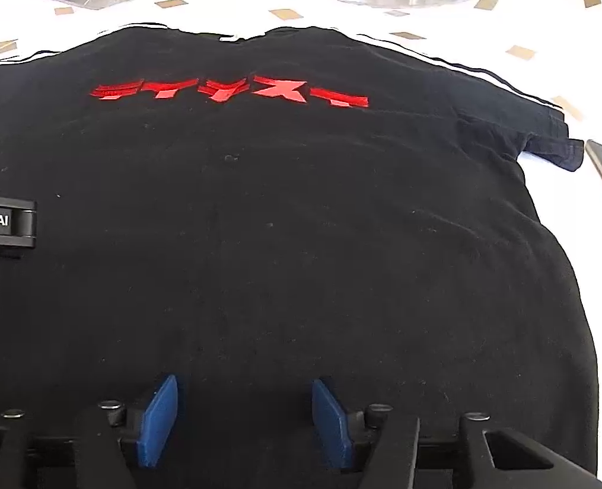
Question: Can you tell me which is farther away, point x=305, y=468 or point x=203, y=258?
Answer: Point x=203, y=258

Question: the camera and point x=513, y=387 less than 8.3 centimetres apart? Reply YES or NO.
Answer: NO

Question: How far away from the viewer does point x=500, y=433 sit? A rough figure will do. Say it as you would aloud.
Answer: Eight centimetres

Question: Need to know the nearer one: point x=484, y=18 or point x=480, y=91.
Answer: Point x=480, y=91

Question: How far apart are point x=480, y=91 and point x=484, y=18 in real space, point to point? A rough figure will do. Say it as you would aloud.
Answer: Forty centimetres

Question: Please report the distance between the lens and point x=414, y=121. A rough figure will do. Say it as you would aloud.
Answer: Thirty-two centimetres

